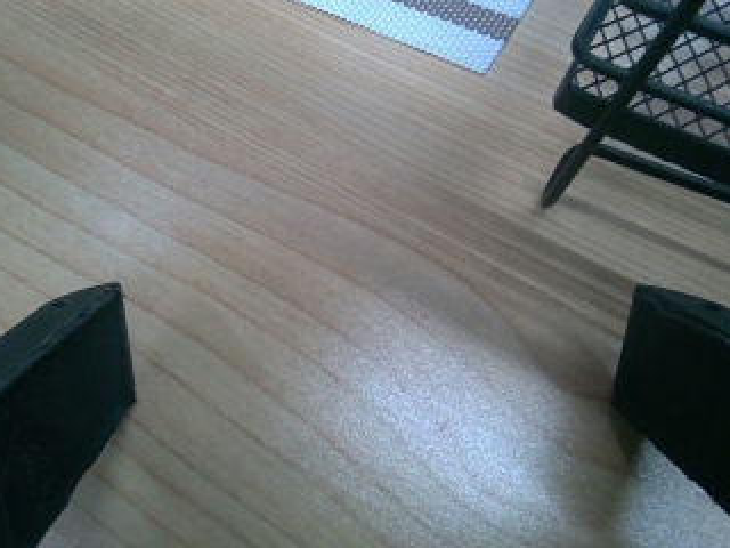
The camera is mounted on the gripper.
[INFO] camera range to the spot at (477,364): 10.2cm
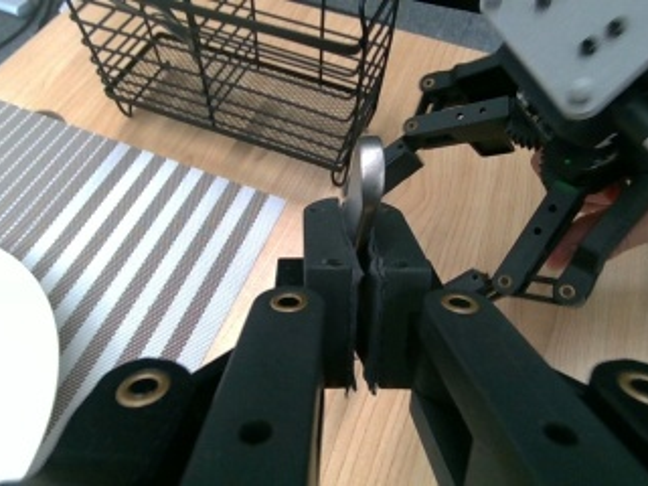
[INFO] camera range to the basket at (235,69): 39.3cm
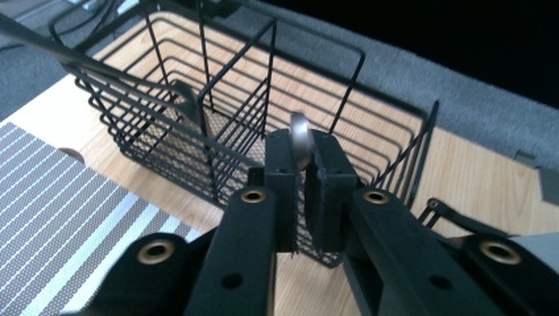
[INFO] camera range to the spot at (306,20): 128.4cm
